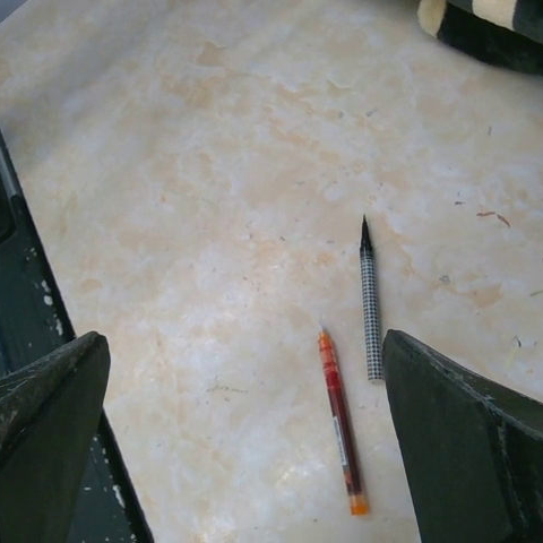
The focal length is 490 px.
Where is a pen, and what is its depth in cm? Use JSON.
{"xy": [330, 368], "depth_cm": 32.6}
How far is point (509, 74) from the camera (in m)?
0.364
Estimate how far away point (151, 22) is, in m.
0.542
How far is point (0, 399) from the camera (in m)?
0.090
